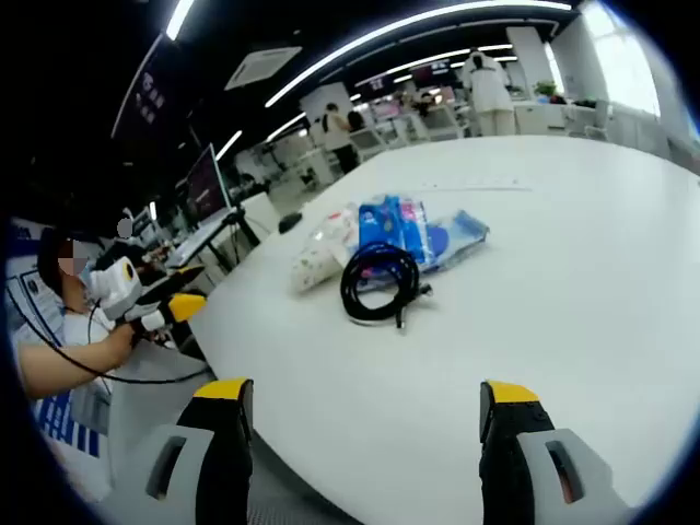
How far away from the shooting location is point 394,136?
319.9 cm

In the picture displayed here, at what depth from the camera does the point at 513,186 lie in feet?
1.293

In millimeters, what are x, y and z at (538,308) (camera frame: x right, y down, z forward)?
(190, 38, 194)

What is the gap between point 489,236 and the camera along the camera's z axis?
0.312 meters

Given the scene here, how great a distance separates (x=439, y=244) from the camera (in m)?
0.330

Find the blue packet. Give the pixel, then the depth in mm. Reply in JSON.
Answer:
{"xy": [391, 225], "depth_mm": 344}

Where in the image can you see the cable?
(380,281)

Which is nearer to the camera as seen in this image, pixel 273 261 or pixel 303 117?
pixel 273 261

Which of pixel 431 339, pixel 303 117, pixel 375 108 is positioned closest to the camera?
pixel 431 339

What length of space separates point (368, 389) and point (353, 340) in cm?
7.0

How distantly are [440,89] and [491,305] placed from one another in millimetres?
3313

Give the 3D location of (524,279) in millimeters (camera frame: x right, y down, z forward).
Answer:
(196, 7, 229)

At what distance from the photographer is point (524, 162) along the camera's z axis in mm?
466

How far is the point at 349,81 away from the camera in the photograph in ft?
12.931

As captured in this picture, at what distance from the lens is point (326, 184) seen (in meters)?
4.099

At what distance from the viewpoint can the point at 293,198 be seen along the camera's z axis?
4397 millimetres

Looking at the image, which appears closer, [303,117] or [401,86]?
[401,86]

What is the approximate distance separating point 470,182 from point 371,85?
339.7 centimetres

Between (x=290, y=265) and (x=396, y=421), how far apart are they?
15.82 inches
